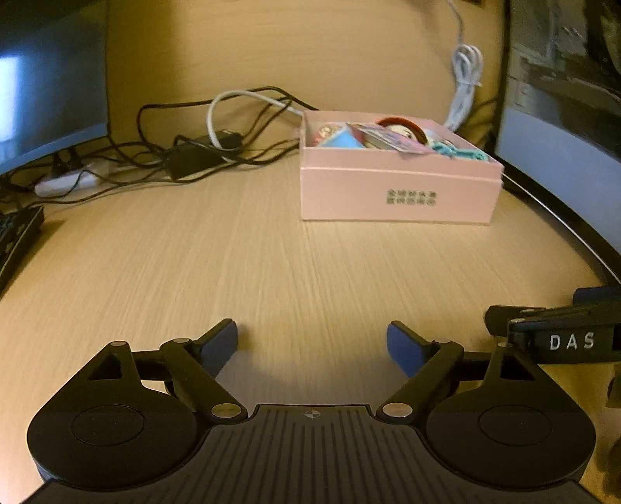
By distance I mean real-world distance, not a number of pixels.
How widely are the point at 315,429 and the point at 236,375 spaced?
0.094 metres

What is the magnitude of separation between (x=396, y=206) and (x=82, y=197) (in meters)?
0.417

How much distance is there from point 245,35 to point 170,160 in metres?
0.204

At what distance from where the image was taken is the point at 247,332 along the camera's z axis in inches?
6.23

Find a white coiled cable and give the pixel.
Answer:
[463,89]

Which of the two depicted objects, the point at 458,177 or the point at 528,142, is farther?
the point at 528,142

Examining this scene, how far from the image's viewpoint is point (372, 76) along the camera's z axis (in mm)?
358

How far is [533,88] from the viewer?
24.7 centimetres

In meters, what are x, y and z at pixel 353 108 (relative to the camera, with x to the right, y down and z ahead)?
(0.054, -0.225, 0.386)

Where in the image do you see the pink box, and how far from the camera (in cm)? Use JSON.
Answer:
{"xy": [399, 190], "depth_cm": 23.3}

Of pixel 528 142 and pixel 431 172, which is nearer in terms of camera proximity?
pixel 431 172

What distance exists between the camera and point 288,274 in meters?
0.198

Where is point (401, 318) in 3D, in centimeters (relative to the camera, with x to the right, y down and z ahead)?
(5.1, 3.4, 16.7)

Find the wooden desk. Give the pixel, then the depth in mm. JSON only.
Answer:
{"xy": [272, 263], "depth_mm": 208}

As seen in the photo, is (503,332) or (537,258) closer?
(503,332)

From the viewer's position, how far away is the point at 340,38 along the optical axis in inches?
12.60

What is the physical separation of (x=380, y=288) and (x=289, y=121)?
313 millimetres

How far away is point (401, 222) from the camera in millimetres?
254

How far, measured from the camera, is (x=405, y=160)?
0.217 metres

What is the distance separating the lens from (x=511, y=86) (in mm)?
281
